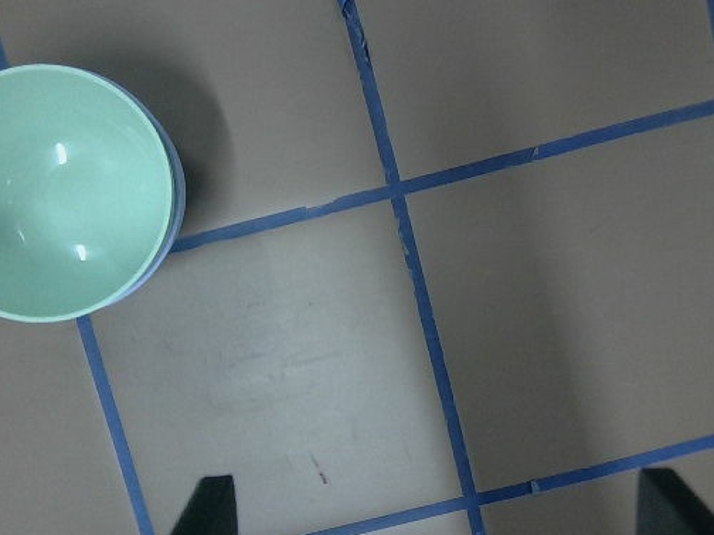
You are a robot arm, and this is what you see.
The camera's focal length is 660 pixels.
Prompt: Aligning with the mint-green bowl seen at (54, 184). Lateral correction? Vertical correction? Use centimeters.
Response: 23.8 centimetres to the left, 7.0 centimetres up.

Prompt: I want to know how far the mint-green bowl is from the camera. Use centimeters.
Response: 45.0 centimetres.

